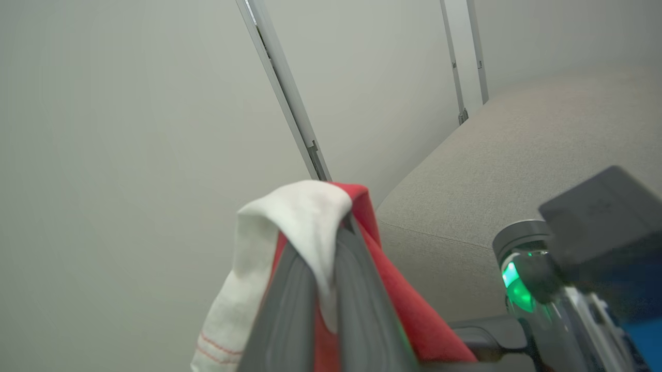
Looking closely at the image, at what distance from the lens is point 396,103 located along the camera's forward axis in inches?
41.59

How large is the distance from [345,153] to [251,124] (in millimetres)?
346

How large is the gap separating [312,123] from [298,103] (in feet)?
0.242

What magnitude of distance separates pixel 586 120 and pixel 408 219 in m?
0.494

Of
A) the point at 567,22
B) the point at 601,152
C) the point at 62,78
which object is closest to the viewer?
the point at 62,78

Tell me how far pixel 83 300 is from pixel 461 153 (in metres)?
0.859

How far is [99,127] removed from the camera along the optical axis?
43.6 cm

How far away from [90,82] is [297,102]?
44.8 centimetres

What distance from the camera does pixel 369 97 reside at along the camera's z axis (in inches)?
36.81

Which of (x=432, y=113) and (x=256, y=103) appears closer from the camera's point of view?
(x=256, y=103)

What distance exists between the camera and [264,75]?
653 mm

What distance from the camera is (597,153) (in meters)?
0.449

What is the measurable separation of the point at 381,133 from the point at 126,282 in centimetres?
88.3

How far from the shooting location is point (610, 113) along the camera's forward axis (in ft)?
1.839

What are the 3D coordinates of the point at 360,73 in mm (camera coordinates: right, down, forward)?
(105, -373, 896)

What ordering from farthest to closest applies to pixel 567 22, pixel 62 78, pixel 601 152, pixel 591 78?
1. pixel 567 22
2. pixel 591 78
3. pixel 601 152
4. pixel 62 78

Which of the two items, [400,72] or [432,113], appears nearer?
[400,72]

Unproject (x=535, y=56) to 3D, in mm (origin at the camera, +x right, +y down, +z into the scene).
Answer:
(887, -529, 1064)

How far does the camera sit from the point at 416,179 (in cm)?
64.6

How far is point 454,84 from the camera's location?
1418 millimetres

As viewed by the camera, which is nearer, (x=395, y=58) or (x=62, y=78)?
(x=62, y=78)

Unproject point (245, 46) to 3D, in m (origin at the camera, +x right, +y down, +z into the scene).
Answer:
(-0.210, -0.323, 0.614)

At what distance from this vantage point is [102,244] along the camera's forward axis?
445 mm
